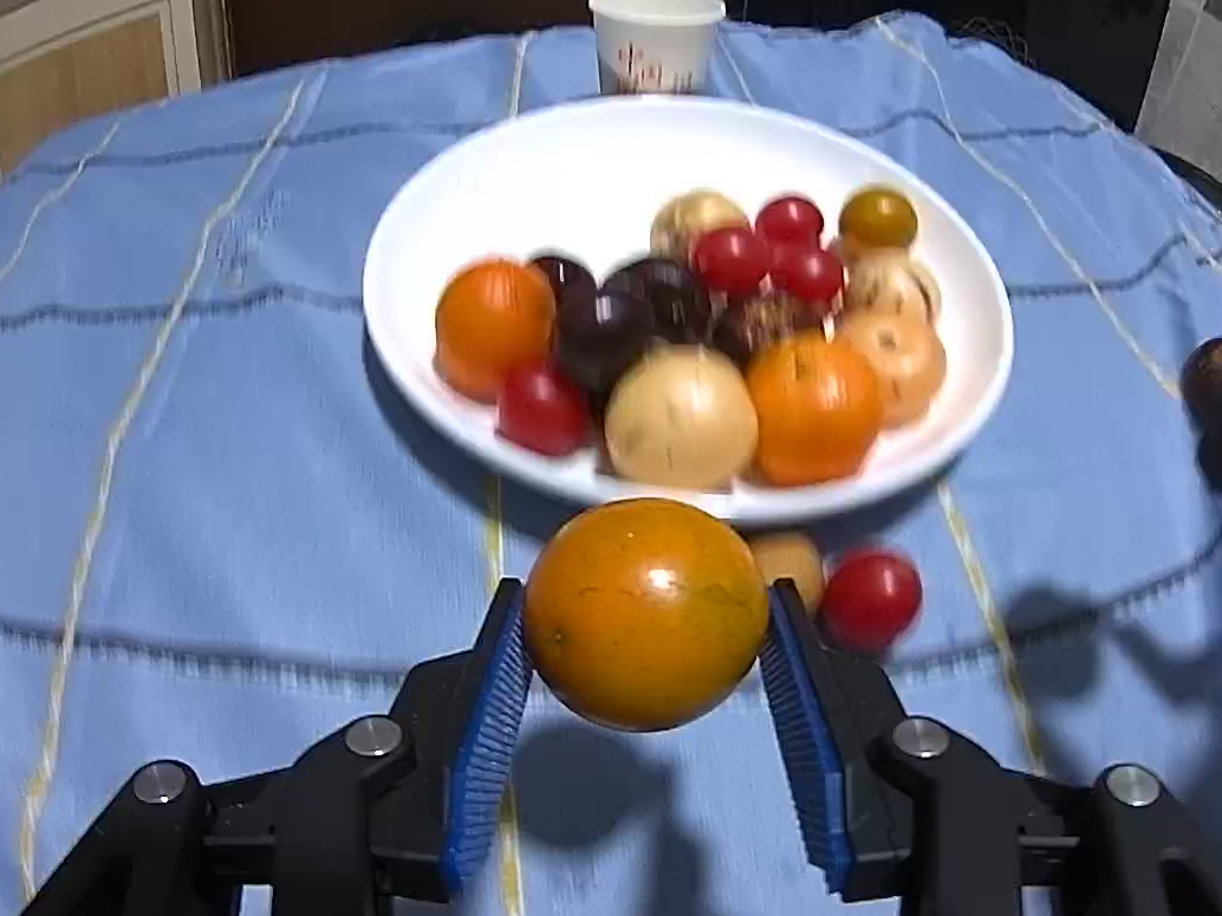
- If someone denied that the paper cup is farther from the camera than the red tomato seen at <875, 595>, would they be wrong or right?
- wrong
- With y pointing up, when moving the mouse from the smooth orange-yellow round fruit seen at <644, 601> to the paper cup, is the vertical offset positive or negative?
- positive
- If a tool sweeps the red tomato seen at <875, 595> leftward in the camera image, does the red tomato seen at <875, 595> get closer to the smooth orange-yellow round fruit seen at <644, 601>?
- yes
- If a robot cleared objects in order of distance from the camera, nearest first, would the smooth orange-yellow round fruit seen at <644, 601> be cleared before the paper cup?
- yes
- Splitting the picture with one vertical line so the paper cup and the red tomato seen at <875, 595> land on different sides, which side gets the paper cup: left or right?
- left
- Adding atmospheric haze in post, where far objects fade toward gray, which of the red tomato seen at <875, 595> or the smooth orange-yellow round fruit seen at <644, 601> would fade more toward gray?
- the red tomato
